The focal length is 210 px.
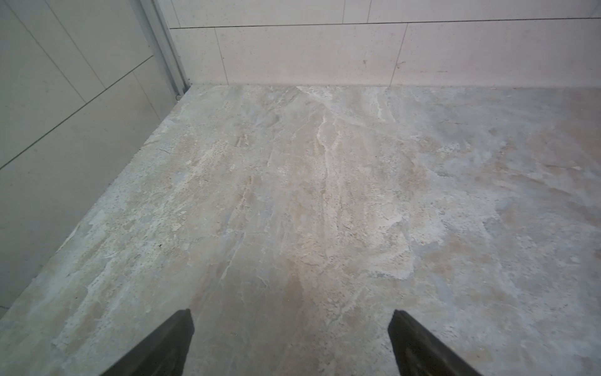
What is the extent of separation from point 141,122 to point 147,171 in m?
0.15

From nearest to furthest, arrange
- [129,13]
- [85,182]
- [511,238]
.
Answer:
[511,238]
[85,182]
[129,13]

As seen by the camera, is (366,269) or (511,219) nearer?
(366,269)

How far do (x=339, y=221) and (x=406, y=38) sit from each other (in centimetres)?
32.3

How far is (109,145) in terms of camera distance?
0.30 meters

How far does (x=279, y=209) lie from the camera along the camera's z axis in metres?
0.21

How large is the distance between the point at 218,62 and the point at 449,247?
445 millimetres

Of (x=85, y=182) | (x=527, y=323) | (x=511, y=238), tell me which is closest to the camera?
(x=527, y=323)

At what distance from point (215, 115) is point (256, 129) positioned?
3.14 inches

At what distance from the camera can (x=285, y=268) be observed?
0.17m

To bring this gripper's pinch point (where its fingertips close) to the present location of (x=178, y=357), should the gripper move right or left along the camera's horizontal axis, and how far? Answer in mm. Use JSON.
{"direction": "left", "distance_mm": 42}

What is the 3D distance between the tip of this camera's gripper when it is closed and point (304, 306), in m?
0.07

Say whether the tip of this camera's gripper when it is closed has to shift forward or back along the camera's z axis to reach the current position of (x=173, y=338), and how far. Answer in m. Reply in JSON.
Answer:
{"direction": "back", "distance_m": 0.018}

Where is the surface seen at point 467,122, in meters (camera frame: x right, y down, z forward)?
(0.237, -0.097, 0.280)

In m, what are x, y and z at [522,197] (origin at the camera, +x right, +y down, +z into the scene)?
(0.227, -0.003, 0.204)

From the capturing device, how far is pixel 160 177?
24.7cm

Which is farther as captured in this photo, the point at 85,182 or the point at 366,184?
the point at 85,182

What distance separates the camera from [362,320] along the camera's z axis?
0.15 meters

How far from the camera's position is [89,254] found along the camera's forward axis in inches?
7.56

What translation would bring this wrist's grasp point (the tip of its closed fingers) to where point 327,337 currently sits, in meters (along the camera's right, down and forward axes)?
(0.027, 0.037, 0.050)

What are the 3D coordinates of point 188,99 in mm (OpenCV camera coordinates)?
(-173, -161, 359)

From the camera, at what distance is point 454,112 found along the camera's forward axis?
0.965 feet

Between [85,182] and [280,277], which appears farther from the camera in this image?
[85,182]

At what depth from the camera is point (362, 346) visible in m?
0.14

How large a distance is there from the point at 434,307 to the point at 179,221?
22.8 cm

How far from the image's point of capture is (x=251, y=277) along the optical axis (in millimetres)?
172

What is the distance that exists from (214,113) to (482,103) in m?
0.40
